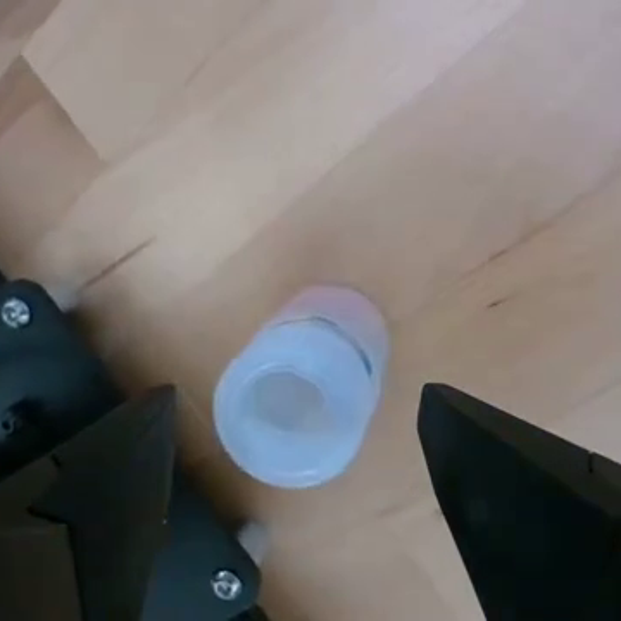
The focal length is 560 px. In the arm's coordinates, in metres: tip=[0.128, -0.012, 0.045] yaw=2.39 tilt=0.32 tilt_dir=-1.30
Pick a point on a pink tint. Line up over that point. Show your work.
Pink tint: pixel (302, 401)
Going straight down, the gripper lands at: (300, 406)
Gap right in the picture ≈ 0.000 m
Gap up in the picture ≈ 0.001 m
Picture right, in the arm's axes = (cos(yaw), sin(yaw)) = (cos(2.39), sin(2.39)) = (-0.731, 0.683)
Picture up, in the arm's axes = (-sin(yaw), cos(yaw)) = (-0.683, -0.731)
Move = gap right × picture right + gap up × picture up = 0.000 × (-0.731, 0.683) + 0.001 × (-0.683, -0.731) = (-0.001, -0.001) m
Target = tip + move = (0.128, -0.012) + (-0.001, -0.001) = (0.127, -0.013) m
Distance to move = √((-0.001)² + (-0.001)²) = 0.001 m
Lined up before the move (within 0.02 m)? 0.001 < 0.02, so yes
